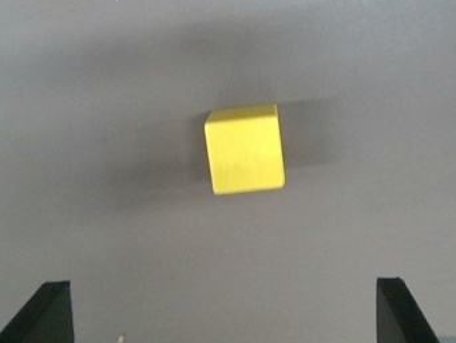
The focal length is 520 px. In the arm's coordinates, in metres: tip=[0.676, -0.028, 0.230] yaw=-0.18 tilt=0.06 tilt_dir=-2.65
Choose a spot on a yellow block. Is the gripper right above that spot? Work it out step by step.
Yellow block: at (242, 137)
Where the gripper would land: (253, 147)
Error right in the image ≈ -0.006 m
Error up in the image ≈ 0.007 m
Image right, in the arm's axes = (cos(yaw), sin(yaw)) = (cos(-0.18), sin(-0.18)) = (0.984, -0.179)
Image up, in the arm's axes = (-sin(yaw), cos(yaw)) = (0.179, 0.984)
Move = error right × image right + error up × image up = -0.006 × (0.984, -0.179) + 0.007 × (0.179, 0.984) = (-0.005, 0.008) m
Target = tip + move = (0.676, -0.028) + (-0.005, 0.008) = (0.671, -0.020) m
Length of the move = √((-0.005)² + 0.008²) = 0.009 m
Lined up (within 0.02 m)? 0.009 < 0.02, so yes
